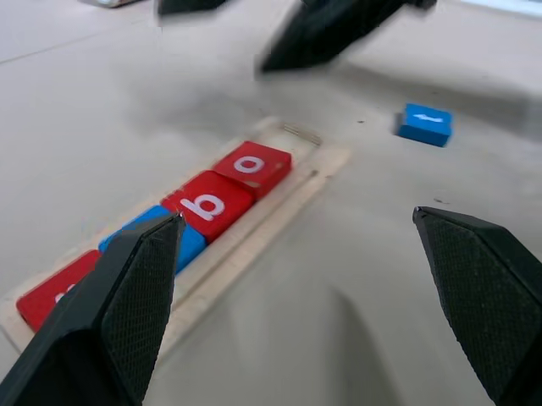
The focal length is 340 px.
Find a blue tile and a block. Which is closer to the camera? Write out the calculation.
Blue tile: pixel (426, 124), depth ≈ 21.0 cm
Block: pixel (257, 165), depth ≈ 17.5 cm
Compare the depths: 17.5 < 21.0
Answer: block
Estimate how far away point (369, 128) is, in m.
0.22
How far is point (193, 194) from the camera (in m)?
0.16
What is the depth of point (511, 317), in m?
0.06
